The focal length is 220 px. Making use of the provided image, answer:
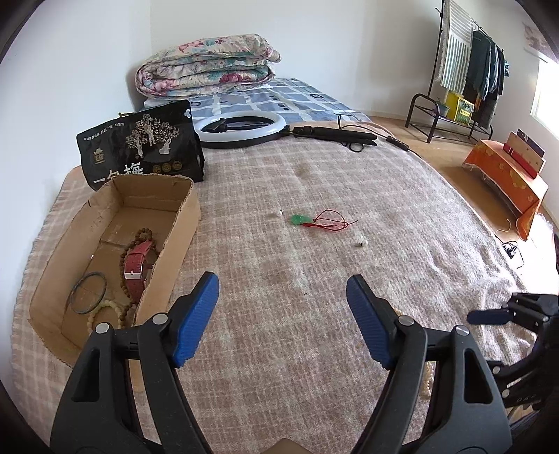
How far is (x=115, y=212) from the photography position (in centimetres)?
28.0

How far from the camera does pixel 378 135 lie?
1.787 feet

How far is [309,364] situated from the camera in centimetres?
16.9

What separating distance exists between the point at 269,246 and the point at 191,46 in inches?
41.63

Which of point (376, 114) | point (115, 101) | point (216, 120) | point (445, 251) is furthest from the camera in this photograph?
point (376, 114)

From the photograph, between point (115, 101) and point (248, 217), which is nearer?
point (248, 217)

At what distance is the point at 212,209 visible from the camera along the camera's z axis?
1.012 ft

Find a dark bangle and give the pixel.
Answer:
(87, 293)

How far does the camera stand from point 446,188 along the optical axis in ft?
1.241

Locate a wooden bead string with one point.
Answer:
(142,234)

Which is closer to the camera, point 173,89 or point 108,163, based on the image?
point 108,163

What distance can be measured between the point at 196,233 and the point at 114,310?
15.3cm

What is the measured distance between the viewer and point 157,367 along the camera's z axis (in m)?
0.047

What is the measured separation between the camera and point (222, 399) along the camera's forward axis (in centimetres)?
14.0

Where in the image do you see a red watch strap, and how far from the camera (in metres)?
(138,261), 0.165 metres

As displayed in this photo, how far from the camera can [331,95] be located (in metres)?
1.547

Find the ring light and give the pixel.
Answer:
(241, 130)

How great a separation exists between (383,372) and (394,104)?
2266 millimetres

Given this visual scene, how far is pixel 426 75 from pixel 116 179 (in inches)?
101.38

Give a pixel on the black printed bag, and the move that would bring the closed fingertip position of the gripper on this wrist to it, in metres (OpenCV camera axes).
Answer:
[140,146], offset (-0.234, -0.158, 0.159)

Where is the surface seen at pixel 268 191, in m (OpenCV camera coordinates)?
(-0.018, -0.046, 0.341)

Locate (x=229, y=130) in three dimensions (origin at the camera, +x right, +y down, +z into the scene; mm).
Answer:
(-139, -246, 540)

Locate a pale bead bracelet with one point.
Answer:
(105, 313)
